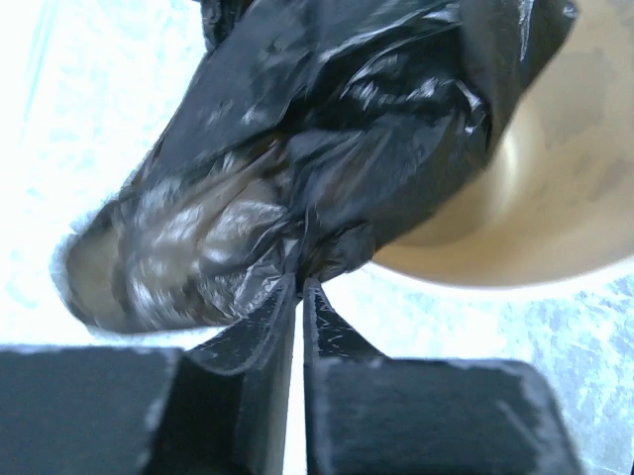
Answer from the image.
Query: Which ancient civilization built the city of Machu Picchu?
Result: The Inca civilization built Machu Picchu.
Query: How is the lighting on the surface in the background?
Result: Very bright and washed out
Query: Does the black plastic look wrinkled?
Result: Yes, the black plastic is wrinkled.
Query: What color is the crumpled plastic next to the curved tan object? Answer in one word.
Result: Black
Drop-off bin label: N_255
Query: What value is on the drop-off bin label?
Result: N_255
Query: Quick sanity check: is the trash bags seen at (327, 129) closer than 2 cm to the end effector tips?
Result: No
